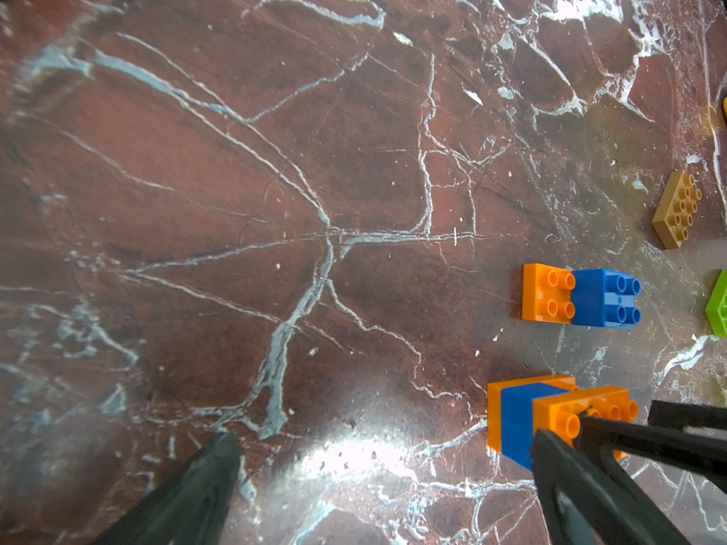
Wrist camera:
Input: Could you estimate how far the spot at pixel 440,22 is from the camera?
Output: about 166 mm
Input: Report the depth difference of the tan brick at 678,210 with respect to the spot at pixel 209,395.
Output: about 129 mm
Input: How far is the spot at pixel 381,415 from me, looking through this camera?
Output: about 140 mm
Input: I need to know if the spot at pixel 163,348 is closer than 200 mm to the camera.
Output: yes
Input: Find the distance between the spot at pixel 299,106 and the camera.
Output: about 133 mm
